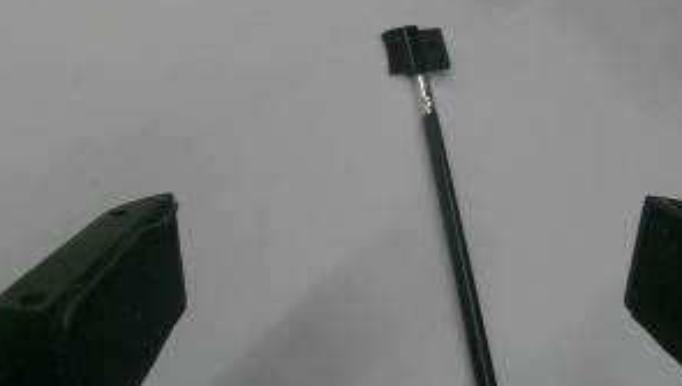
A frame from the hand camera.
<question>What's the range from the camera to the brush at (454,246)? Report lengths in inches.</question>
<answer>6.5 inches</answer>
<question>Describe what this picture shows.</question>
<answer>A small brush with a dark handle, a shiny metal collar and a wide black head lies on a plain pale surface between two black gripper fingers.</answer>
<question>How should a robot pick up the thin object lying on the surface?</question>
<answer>Close the gripper gently across its slim dark shaft, keeping clear of the wider head.</answer>
<question>How far off is the spot at pixel (248,246) from whoever took this picture? Report lengths in inches.</question>
<answer>6.4 inches</answer>
<question>Need the closer of the spot at pixel (72,278) and the spot at pixel (502,112) to the camera.</question>
<answer>The spot at pixel (72,278)</answer>
<question>How much farther from the viewer is the spot at pixel (387,77) than the spot at pixel (359,299)? Report lengths in inches.</question>
<answer>1.9 inches</answer>
